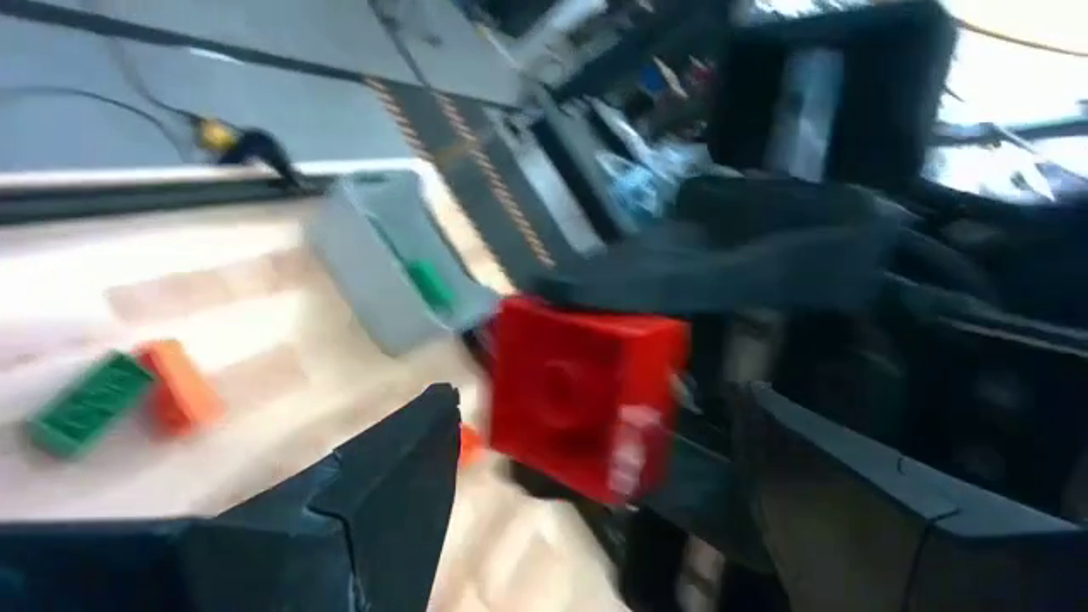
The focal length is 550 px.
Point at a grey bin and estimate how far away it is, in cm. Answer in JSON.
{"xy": [371, 230], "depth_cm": 53.8}
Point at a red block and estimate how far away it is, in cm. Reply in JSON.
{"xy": [583, 407], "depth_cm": 10.1}
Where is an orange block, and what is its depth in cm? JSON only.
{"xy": [187, 402], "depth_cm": 36.4}
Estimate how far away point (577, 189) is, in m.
1.044
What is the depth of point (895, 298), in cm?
14.7
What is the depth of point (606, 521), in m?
0.698
